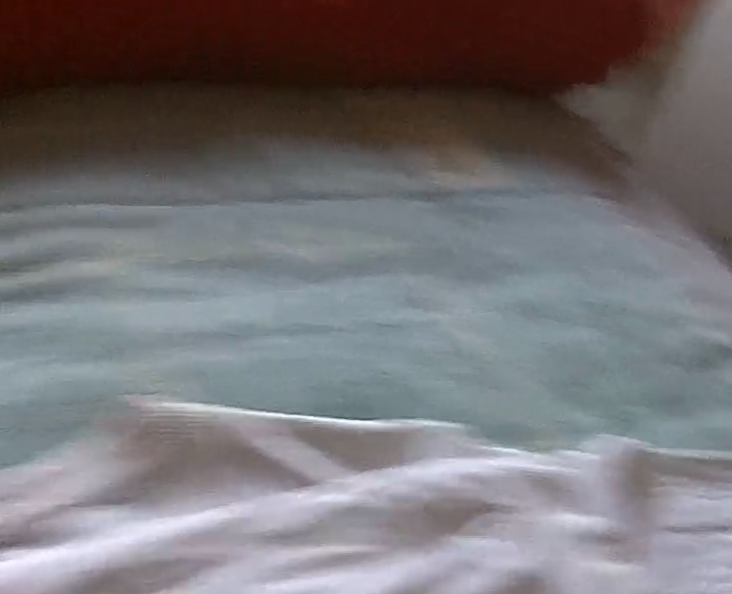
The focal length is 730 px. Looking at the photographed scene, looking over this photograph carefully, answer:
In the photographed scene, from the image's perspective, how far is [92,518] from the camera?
22.2 centimetres

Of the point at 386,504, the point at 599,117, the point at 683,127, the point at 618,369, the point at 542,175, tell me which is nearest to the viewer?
the point at 386,504

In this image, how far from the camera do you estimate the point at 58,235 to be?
1.124 ft

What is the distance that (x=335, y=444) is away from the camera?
0.273 meters

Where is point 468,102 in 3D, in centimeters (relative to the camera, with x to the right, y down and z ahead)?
(8.6, -17.2, 61.9)

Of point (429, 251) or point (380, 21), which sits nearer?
point (429, 251)

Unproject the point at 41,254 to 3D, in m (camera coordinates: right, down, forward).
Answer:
(-0.155, -0.026, 0.329)

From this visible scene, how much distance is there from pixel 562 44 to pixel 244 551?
0.580 m

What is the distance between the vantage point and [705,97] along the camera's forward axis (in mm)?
1554

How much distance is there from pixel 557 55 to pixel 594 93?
1.415 m

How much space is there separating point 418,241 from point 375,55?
0.215m

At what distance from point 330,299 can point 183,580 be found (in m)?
0.173

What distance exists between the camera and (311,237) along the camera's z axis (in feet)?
1.298

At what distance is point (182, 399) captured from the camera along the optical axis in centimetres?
27.7

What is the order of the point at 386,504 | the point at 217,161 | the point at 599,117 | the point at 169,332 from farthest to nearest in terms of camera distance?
the point at 599,117 → the point at 217,161 → the point at 169,332 → the point at 386,504

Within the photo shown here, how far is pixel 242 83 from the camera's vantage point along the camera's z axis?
526 millimetres

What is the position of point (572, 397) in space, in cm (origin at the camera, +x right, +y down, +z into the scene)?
(10.1, 4.7, 34.7)

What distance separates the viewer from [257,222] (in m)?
0.393

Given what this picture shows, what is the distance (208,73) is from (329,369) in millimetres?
287

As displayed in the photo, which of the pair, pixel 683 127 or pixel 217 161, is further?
pixel 683 127

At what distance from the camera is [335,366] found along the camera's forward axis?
31.9 cm

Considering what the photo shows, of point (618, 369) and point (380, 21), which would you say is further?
point (380, 21)

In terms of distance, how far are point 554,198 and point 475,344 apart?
19.9cm
